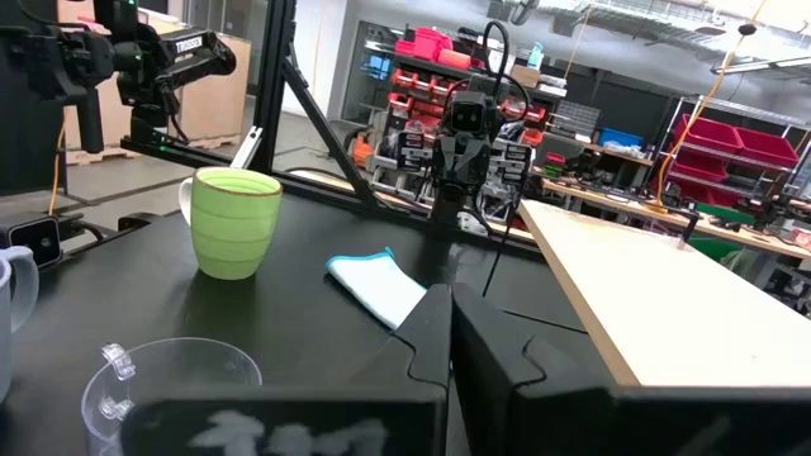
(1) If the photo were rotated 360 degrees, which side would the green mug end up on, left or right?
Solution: left
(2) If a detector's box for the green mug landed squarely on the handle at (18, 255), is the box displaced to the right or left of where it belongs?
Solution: left
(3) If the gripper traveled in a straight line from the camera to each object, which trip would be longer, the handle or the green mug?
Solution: the green mug
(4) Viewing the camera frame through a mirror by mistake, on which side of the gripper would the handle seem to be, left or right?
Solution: right
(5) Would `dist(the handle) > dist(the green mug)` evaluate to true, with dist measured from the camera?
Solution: no
